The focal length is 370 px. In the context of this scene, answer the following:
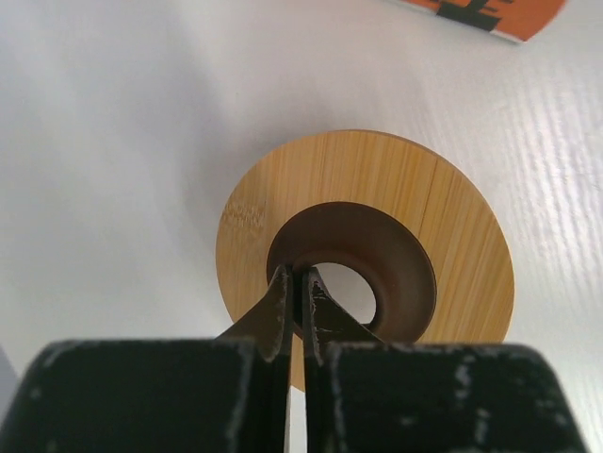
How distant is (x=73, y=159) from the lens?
20.1cm

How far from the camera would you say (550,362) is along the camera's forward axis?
0.629 feet

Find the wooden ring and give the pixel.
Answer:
(377,179)

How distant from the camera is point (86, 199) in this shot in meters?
0.206

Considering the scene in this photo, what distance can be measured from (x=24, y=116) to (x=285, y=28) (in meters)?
0.151

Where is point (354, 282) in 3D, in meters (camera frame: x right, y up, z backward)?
(0.026, -0.027, -0.190)

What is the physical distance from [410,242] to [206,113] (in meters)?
0.120

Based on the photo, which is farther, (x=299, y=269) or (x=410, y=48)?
(x=410, y=48)

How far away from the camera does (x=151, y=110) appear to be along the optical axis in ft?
0.616

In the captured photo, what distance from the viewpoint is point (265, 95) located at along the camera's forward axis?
0.178 m

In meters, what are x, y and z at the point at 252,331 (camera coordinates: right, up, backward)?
(-0.012, -0.023, -0.083)

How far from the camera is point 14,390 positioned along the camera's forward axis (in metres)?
0.253

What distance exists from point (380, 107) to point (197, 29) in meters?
0.095

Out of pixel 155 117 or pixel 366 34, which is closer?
pixel 366 34

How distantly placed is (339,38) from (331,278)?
0.115 meters

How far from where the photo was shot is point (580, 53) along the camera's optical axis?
15.4 centimetres

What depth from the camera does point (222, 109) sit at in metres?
0.182

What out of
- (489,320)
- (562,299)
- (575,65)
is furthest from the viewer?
(562,299)
